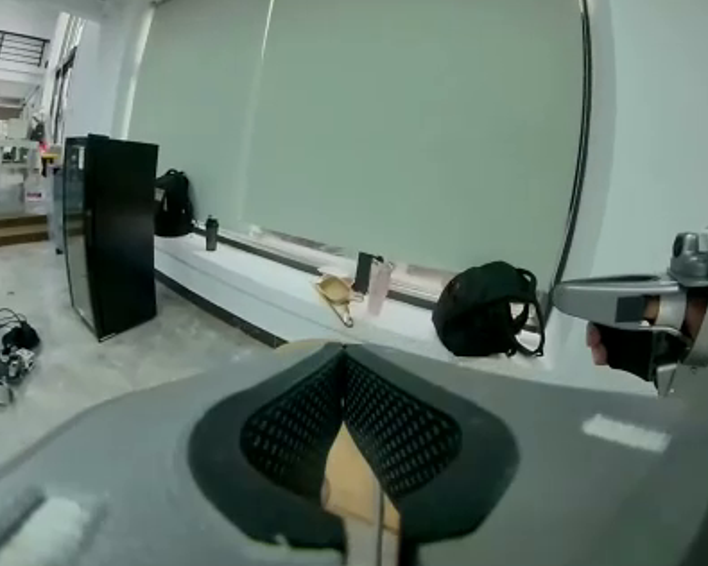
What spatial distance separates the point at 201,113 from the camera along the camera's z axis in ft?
4.838

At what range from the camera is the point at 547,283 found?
1104 millimetres

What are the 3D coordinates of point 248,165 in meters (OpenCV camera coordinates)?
(-0.643, -0.690, 1.450)

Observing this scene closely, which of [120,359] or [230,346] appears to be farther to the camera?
[230,346]

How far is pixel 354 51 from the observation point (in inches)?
40.07

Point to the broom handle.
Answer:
[379, 547]

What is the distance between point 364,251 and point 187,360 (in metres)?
1.059

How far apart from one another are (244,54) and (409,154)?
4.135 ft

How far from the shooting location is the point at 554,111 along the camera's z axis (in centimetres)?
84.1

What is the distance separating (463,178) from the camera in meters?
1.076

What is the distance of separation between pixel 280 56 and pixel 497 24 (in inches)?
45.74

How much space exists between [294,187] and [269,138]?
1.097 ft

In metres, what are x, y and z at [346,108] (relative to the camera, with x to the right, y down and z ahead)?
(-0.027, -0.845, 1.137)

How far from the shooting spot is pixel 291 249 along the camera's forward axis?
171.9 cm

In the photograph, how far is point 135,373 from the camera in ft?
3.523

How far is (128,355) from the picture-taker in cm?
114.7

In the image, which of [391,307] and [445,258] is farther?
[391,307]

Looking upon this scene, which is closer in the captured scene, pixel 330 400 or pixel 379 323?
pixel 330 400
